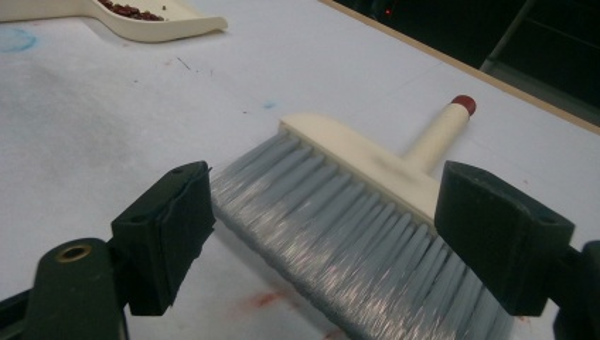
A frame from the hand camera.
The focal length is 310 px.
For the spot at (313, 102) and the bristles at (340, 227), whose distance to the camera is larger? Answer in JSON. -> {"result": "spot at (313, 102)"}
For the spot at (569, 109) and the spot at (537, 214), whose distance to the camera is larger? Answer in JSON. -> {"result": "spot at (569, 109)"}
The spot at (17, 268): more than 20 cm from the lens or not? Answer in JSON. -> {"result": false}
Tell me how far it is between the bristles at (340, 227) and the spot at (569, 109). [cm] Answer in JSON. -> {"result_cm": 162.6}
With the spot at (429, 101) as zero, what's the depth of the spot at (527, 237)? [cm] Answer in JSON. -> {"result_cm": -23.9}
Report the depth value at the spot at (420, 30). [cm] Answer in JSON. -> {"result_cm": 168.6}
